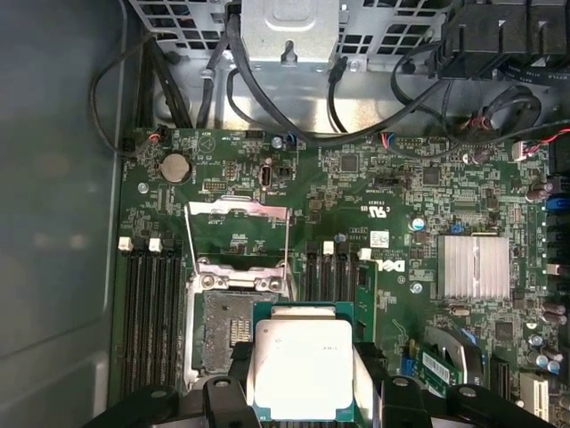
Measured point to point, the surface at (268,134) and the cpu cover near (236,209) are 2.3 inches apart.
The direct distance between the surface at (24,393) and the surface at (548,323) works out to 12.5 inches.
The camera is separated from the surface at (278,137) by 9.9 inches.
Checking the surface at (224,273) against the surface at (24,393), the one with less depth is the surface at (24,393).
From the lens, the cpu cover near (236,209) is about 9.8 inches away.
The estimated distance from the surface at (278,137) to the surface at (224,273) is 4.0 inches.
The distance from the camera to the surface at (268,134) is 10.0 inches.
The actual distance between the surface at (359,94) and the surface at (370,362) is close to 8.0 inches.
